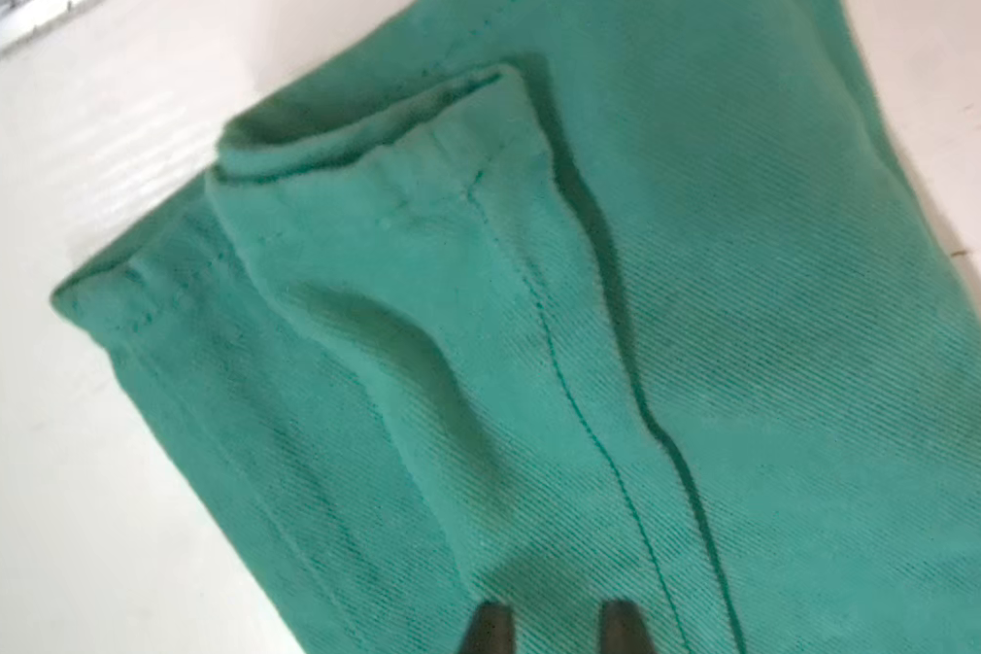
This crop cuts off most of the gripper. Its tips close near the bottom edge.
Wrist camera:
- In the end effector's frame, what is the left/right and up/down move toward the hems @ (x=367, y=142)? A rough figure will do. Tell me briefly.
- Slide 37 millimeters left and 50 millimeters up.
- From this vantage point, how far off is the hems @ (x=367, y=142)? A rough figure will do. Tell me briefly.
- It's about 132 millimeters away.
